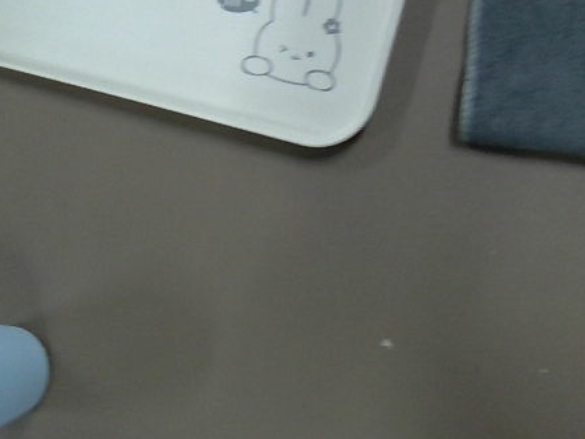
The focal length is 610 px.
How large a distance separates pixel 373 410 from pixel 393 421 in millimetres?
12

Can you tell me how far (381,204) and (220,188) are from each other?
0.100 m

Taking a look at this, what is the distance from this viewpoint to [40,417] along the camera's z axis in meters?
0.400

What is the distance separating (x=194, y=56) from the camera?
39.1cm

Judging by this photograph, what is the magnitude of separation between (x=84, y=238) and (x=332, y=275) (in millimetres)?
167

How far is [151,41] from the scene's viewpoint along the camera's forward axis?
15.74 inches

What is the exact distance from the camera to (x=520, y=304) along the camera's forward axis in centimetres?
32.8

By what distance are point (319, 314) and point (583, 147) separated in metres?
0.170

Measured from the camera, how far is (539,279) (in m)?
0.327

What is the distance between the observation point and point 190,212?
15.14 inches

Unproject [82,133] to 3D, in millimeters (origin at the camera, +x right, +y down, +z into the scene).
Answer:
(-139, -57, 410)

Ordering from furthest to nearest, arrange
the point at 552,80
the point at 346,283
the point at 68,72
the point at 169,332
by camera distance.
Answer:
the point at 68,72, the point at 169,332, the point at 346,283, the point at 552,80

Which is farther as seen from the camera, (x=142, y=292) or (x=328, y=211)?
(x=142, y=292)

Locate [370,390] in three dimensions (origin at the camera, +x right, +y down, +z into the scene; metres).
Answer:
(0.044, 0.097, 0.346)

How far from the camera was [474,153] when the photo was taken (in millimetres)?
341

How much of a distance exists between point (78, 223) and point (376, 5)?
0.232m

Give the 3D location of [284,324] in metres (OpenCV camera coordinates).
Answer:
(-0.005, 0.062, 0.363)

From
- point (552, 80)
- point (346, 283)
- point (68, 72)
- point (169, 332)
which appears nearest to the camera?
point (552, 80)

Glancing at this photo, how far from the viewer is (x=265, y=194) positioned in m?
0.372

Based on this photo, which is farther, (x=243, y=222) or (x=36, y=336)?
(x=36, y=336)

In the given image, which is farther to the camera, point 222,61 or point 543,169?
point 222,61

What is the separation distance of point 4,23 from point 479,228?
348mm

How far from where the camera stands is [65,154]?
16.23 inches
